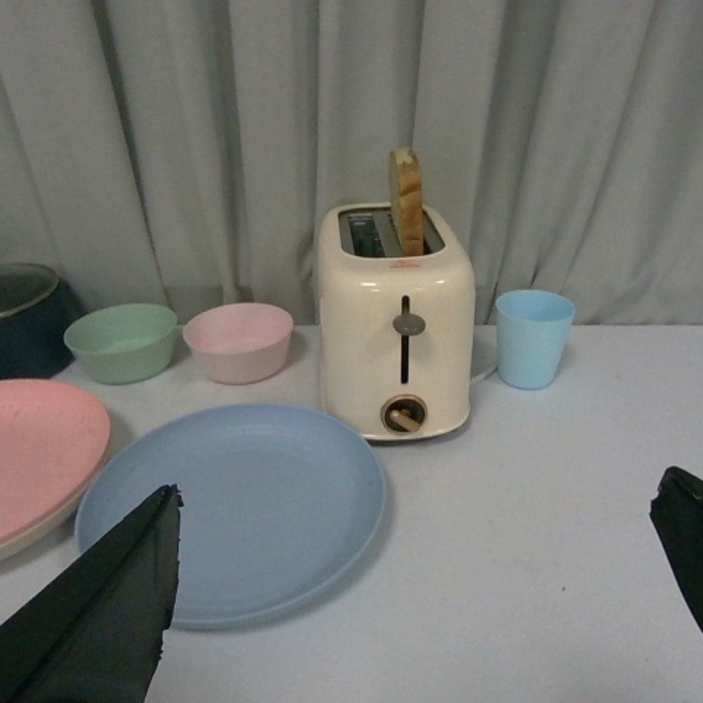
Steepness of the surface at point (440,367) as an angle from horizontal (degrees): 87
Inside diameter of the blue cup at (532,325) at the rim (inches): 2.6
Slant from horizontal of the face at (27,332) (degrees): 89
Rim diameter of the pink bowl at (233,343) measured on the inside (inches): 4.1
